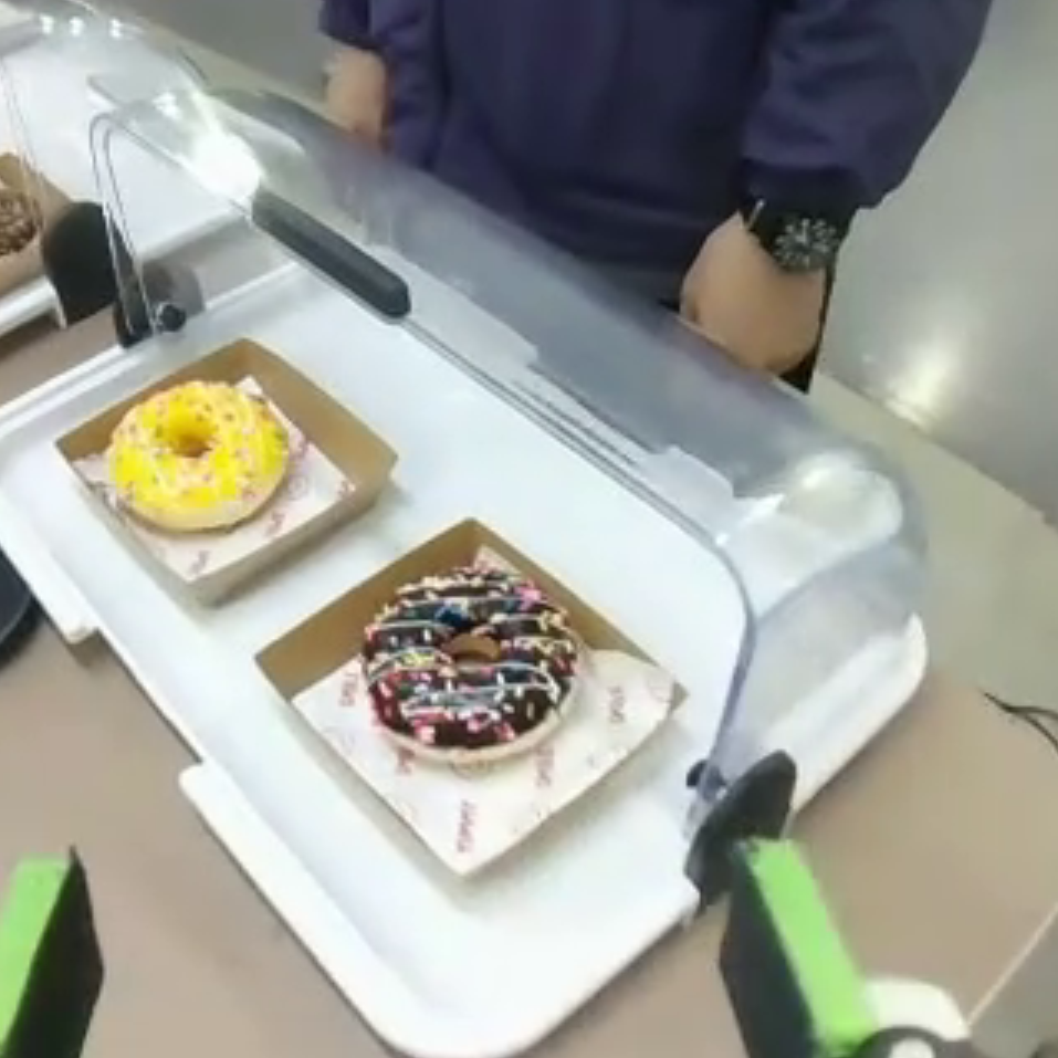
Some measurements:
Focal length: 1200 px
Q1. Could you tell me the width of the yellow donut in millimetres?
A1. 94 mm

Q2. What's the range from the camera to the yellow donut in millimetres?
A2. 636 mm

